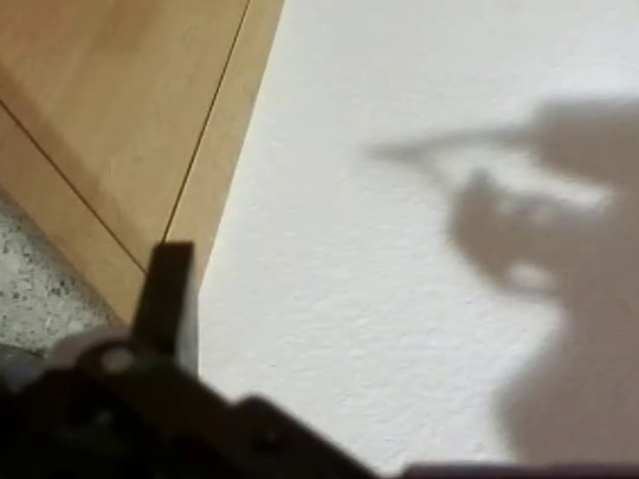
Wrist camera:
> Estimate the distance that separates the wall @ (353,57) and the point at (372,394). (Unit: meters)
0.409 m
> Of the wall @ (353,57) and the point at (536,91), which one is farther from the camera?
The wall @ (353,57)
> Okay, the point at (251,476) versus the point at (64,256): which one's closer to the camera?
The point at (251,476)
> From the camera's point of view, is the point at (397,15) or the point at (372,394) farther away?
The point at (397,15)
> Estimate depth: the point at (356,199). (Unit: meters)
0.681 m
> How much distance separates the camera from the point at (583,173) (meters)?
0.597 m
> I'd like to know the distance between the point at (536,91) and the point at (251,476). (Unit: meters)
0.636 m
